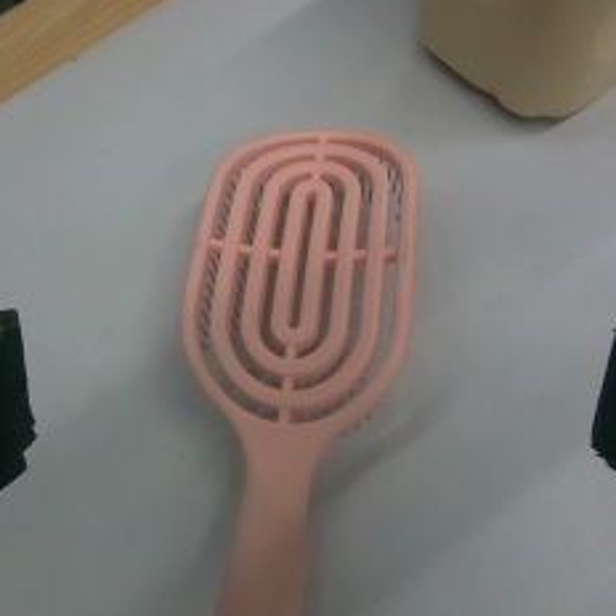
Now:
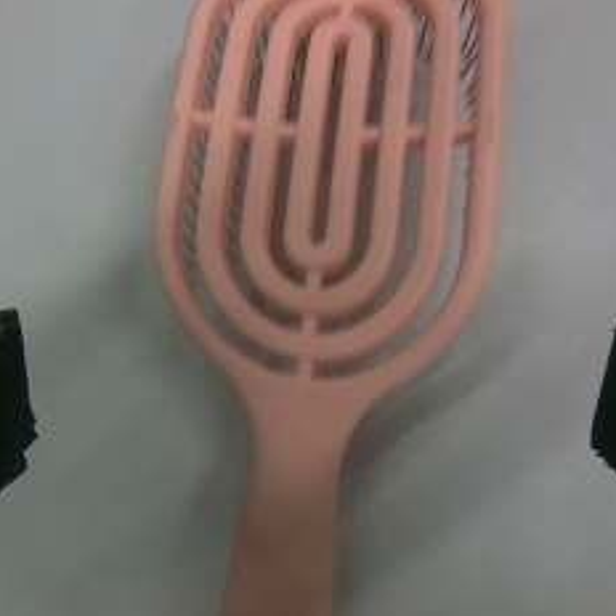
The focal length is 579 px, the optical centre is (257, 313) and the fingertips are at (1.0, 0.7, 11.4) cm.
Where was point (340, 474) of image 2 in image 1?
[309, 499]
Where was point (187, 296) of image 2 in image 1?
[202, 365]
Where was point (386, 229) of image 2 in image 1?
[340, 318]
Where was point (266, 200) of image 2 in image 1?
[259, 300]
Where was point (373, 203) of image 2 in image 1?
[332, 301]
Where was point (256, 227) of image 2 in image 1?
[251, 317]
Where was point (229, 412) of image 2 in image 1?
[229, 461]
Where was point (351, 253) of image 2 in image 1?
[317, 336]
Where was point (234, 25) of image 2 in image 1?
[240, 183]
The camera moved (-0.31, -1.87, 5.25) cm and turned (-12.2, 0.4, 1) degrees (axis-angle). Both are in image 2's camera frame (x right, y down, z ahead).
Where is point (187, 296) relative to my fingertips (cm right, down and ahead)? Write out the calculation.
Same point in image 1: (202, 365)
Lens distortion: small
Without the rotation = (202, 365) rotated by (12.2, -0.4, -1) degrees = (198, 242)
Shift in y = 242 - 296 = -54 px
Pixels from centre = 242 - 313 = -71 px
Depth = (focal length × move down - pixels from centre × move ahead) / shift = (579 × (-1.87) - (-71) × 5.25) / (-54) = (-1082.73 - (-372.75)) / (-54) = -709.98 / (-54) = 13.1 cm
Right of the camera = (x - centre x) × depth / focal length = (187 - 257) × 13.1 / 579 = -1.6 cm
Down from the camera = (y - centre y) × depth / focal length = (296 - 313) × 13.1 / 579 = -0.4 cm
From the fingertips = (right, down, depth) - fingertips = (-1.6, -0.4, 13.1) - (1.0, 0.7, 11.4) = (-2.6, -1.1, 1.7) cm
Between the fingers? no
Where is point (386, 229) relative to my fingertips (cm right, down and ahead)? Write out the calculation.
Same point in image 1: (340, 318)
Lens distortion: small
Without the rotation = (340, 318) rotated by (12.2, -0.4, -1) degrees = (337, 192)
Shift in x = 337 - 386 = -49 px
Pixels from centre = 337 - 257 = 80 px
Depth = (focal length × move right - pixels from centre × move ahead) / shift = (579 × (-0.31) - 80 × 5.25) / (-49) = (-179.49 - 420) / (-49) = -599.49 / (-49) = 12.2 cm
Right of the camera = (x - centre x) × depth / focal length = (386 - 257) × 12.2 / 579 = 2.7 cm
Down from the camera = (y - centre y) × depth / focal length = (229 - 313) × 12.2 / 579 = -1.8 cm
From the fingertips = (right, down, depth) - fingertips = (2.7, -1.8, 12.2) - (1.0, 0.7, 11.4) = (1.7, -2.5, 0.8) cm
Between the fingers? no
